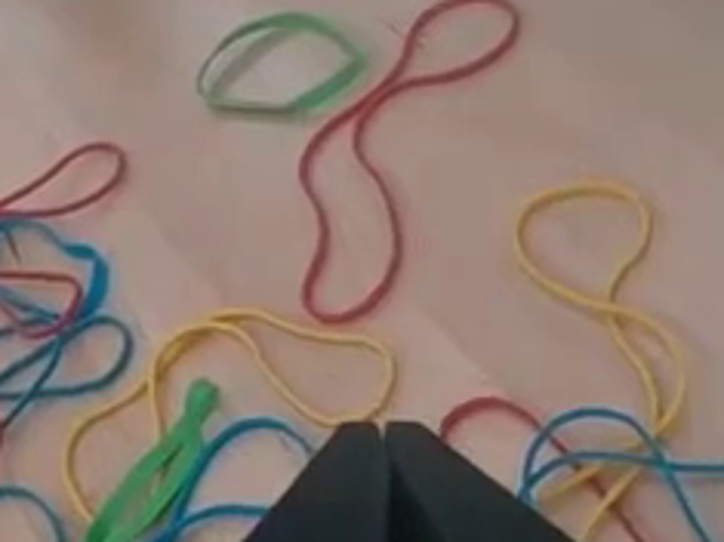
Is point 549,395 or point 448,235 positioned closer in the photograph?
point 549,395

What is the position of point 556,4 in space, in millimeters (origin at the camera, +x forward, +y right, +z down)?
(355, 66, -92)

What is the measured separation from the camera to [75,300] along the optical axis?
358 mm

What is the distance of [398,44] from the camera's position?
1.217 ft

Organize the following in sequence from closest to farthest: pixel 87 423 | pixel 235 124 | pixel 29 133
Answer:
pixel 87 423 → pixel 235 124 → pixel 29 133

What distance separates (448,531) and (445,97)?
0.28 metres

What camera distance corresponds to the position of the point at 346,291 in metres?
0.32

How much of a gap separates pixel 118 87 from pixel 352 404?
0.636 ft

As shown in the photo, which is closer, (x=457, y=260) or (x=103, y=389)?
(x=457, y=260)

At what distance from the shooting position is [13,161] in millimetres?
415

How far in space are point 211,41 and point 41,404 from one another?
0.17m

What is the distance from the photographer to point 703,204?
0.29 metres

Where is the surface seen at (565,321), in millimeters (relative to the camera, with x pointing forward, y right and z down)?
(289, 57, 15)

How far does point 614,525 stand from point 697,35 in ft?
0.53

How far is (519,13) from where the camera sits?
0.36 m

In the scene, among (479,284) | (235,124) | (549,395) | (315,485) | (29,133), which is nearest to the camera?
(315,485)

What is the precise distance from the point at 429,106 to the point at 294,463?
5.27 inches

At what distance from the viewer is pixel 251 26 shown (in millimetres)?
407

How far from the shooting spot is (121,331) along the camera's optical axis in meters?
0.34

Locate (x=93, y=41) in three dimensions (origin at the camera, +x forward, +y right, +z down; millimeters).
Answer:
(440, -119, -102)

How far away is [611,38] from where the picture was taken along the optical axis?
1.108 feet

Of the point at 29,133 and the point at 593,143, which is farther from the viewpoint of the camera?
the point at 29,133

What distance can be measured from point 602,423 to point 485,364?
0.04 m
